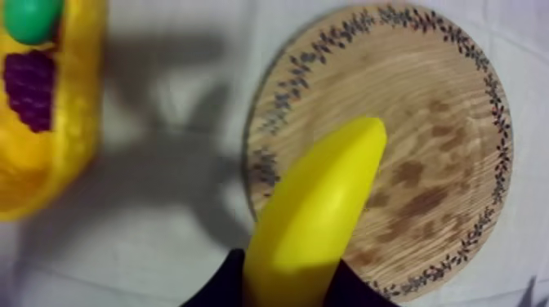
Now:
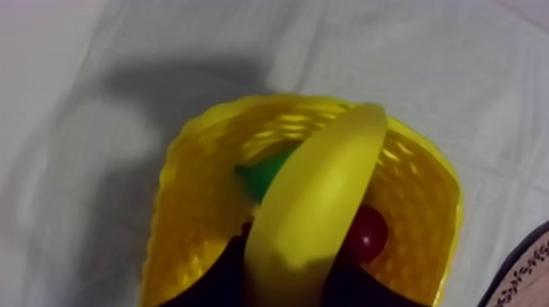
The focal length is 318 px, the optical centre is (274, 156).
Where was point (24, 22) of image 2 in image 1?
out of view
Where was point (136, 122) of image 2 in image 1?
out of view
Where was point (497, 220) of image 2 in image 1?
[244, 29]
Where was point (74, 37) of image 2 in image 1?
out of view
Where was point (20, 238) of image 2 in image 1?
out of view
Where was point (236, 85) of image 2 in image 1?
out of view
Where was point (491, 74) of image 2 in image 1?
out of view
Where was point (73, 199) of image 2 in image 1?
out of view
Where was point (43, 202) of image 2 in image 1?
out of view
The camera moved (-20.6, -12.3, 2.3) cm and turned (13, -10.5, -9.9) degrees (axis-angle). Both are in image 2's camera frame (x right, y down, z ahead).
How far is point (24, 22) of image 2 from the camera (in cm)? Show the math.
Same point in image 1: out of view, so can't triangulate
Depth by eye: about 31.8 cm
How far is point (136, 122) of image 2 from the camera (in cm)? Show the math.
Same point in image 1: out of view, so can't triangulate
Depth by eye: about 30.7 cm
